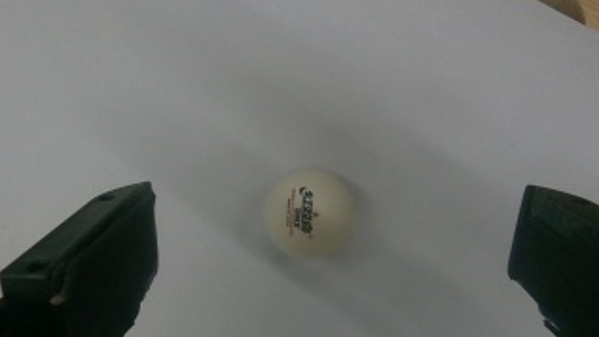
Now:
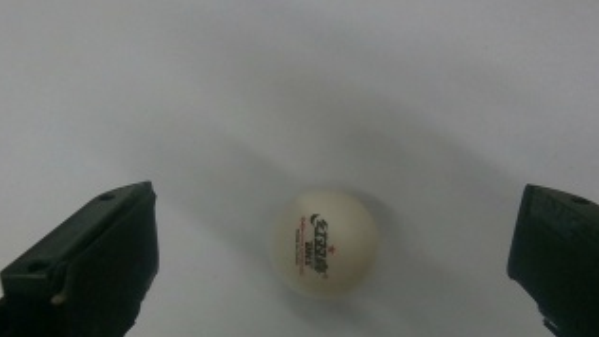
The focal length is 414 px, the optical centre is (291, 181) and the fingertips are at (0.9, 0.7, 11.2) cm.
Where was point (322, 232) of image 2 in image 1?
[309, 200]
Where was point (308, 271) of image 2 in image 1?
[296, 232]
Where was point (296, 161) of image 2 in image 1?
[285, 151]
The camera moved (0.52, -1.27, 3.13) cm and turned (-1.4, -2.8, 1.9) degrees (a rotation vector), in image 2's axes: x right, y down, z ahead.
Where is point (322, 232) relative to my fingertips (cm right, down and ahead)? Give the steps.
In image 1: (309, 200)
Lens distortion: small
Without the rotation = (309, 200) rotated by (1.4, 2.8, -1.9) degrees = (330, 189)
Parallax in y = 189 - 232 = -43 px
Pixels from centre = 189 - 181 = 8 px
Depth = (focal length * move down - pixels from centre * move ahead) / parallax = (414 * (-1.27) - 8 * 3.13) / (-43) = (-525.78 - 25.04) / (-43) = -550.82 / (-43) = 12.8 cm
Right of the camera = (x - centre x) * depth / focal length = (322 - 291) * 12.8 / 414 = 1.0 cm
Down from the camera = (y - centre y) * depth / focal length = (232 - 181) * 12.8 / 414 = 1.6 cm
Offset = (right, down, depth) - fingertips = (1.0, 1.6, 12.8) - (0.9, 0.7, 11.2) = (0.1, 0.9, 1.6) cm
Would the fingertips close on that exact spot? maybe
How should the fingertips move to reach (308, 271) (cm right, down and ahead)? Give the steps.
In image 1: (296, 232)
Lens distortion: small
Without the rotation = (296, 232) rotated by (1.4, 2.8, -1.9) degrees = (318, 221)
Parallax in y = 221 - 271 = -50 px
Pixels from centre = 221 - 181 = 40 px
Depth = (focal length * move down - pixels from centre * move ahead) / parallax = (414 * (-1.27) - 40 * 3.13) / (-50) = (-525.78 - 125.2) / (-50) = -650.98 / (-50) = 13.0 cm
Right of the camera = (x - centre x) * depth / focal length = (308 - 291) * 13.0 / 414 = 0.5 cm
Down from the camera = (y - centre y) * depth / focal length = (271 - 181) * 13.0 / 414 = 2.8 cm
Offset = (right, down, depth) - fingertips = (0.5, 2.8, 13.0) - (0.9, 0.7, 11.2) = (-0.4, 2.1, 1.8) cm
Would the fingertips close on that exact spot? no
